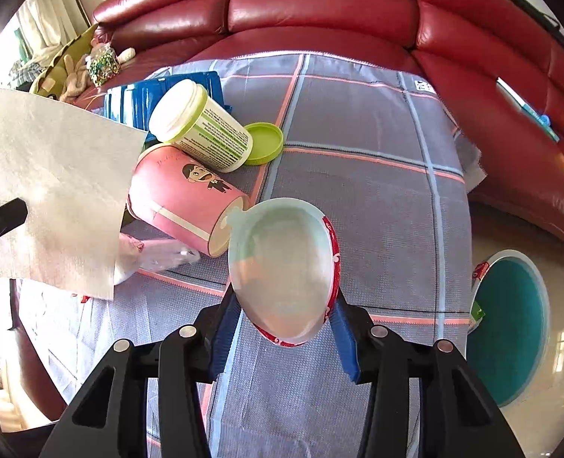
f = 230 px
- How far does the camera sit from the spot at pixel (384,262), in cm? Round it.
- About 17 cm.
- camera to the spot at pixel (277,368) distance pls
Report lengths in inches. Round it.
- Close to 6 in.
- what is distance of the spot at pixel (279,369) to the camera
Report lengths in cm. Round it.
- It's 14 cm away.
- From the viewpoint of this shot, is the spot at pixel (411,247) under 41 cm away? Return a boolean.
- True
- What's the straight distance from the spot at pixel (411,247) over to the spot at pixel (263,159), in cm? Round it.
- Around 16 cm, point to point.
